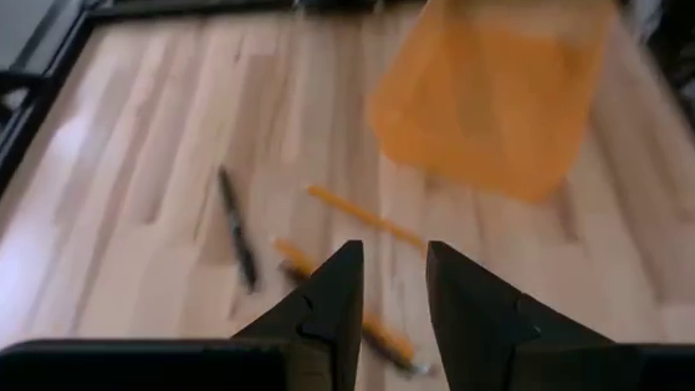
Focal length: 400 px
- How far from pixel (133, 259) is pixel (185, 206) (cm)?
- about 6.7 centimeters
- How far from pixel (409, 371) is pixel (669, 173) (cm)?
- about 30.6 centimeters
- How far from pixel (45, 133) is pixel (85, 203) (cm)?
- about 13.2 centimeters
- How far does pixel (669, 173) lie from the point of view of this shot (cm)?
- about 36.5 centimeters
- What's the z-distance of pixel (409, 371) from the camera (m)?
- about 0.306 meters
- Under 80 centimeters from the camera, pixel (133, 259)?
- yep
